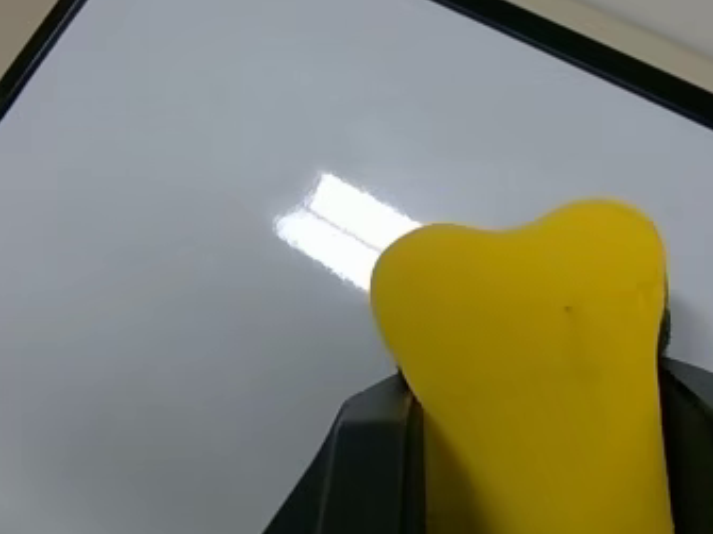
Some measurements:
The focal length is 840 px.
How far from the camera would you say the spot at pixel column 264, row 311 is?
About 0.125 m from the camera.

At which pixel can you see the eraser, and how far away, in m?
column 552, row 518, 0.082 m

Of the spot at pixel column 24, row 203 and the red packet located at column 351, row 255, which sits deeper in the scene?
I can't find the red packet in this picture.

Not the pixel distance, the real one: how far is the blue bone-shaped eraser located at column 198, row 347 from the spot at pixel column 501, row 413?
I can't answer that: there isn't a blue bone-shaped eraser in the photo.

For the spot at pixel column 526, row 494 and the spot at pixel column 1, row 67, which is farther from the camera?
I'd go with the spot at pixel column 1, row 67.

